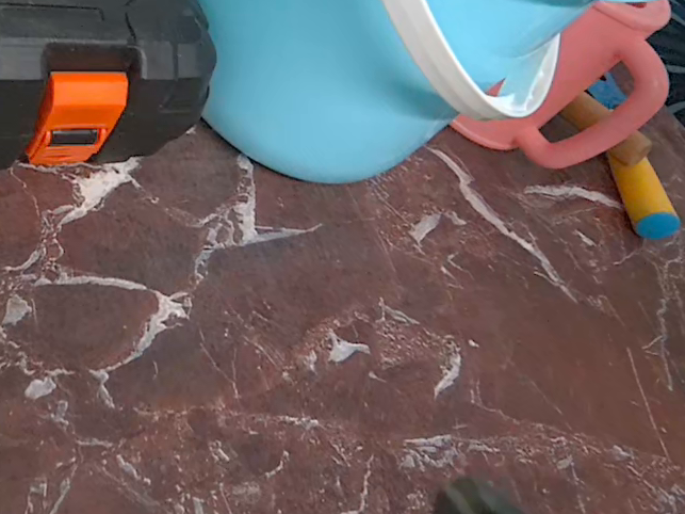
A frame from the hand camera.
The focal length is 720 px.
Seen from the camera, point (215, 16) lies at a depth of 35 cm.
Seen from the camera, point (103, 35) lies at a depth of 28 cm.
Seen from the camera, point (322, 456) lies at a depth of 35 cm.
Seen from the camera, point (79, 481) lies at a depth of 27 cm.
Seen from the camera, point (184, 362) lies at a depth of 33 cm.
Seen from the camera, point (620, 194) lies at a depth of 61 cm.
